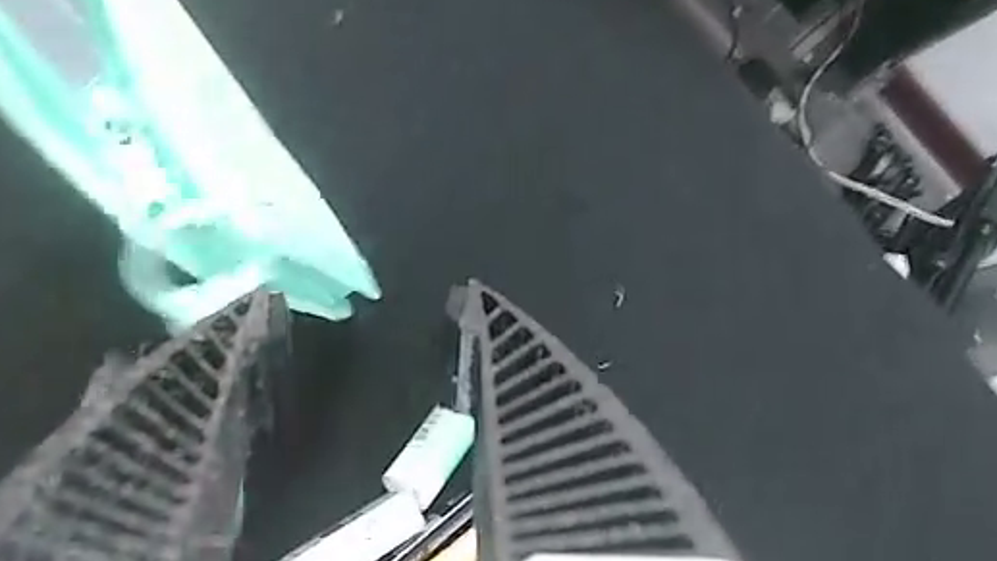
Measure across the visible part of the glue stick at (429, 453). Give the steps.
Real size ~ 2.1 cm
Opposite edges: (410, 439), (453, 471)
Apparent size = sqrt((453 - 410)**2 + (471 - 439)**2) = 54 px
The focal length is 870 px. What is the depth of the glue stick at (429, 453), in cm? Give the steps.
Depth = focal length * real size / apparent size = 870 * 2.1 / 54 = 33.8 cm
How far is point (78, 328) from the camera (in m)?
0.319
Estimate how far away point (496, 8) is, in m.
0.444
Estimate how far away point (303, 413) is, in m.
0.335
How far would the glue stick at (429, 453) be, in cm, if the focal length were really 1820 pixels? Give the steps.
Depth = focal length * real size / apparent size = 1820 * 2.1 / 54 = 70.8 cm
